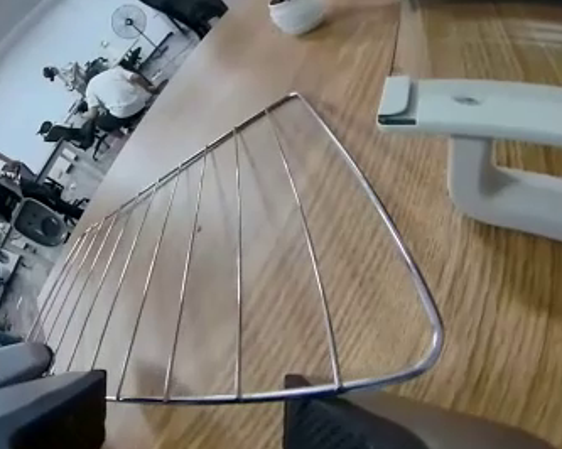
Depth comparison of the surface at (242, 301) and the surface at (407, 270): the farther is the surface at (242, 301).
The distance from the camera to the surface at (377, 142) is 149 mm.
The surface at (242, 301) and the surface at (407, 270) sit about 81 mm from each other.
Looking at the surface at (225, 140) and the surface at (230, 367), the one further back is the surface at (225, 140).
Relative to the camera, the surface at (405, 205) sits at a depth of 124 mm.
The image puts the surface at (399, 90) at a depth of 90 mm.
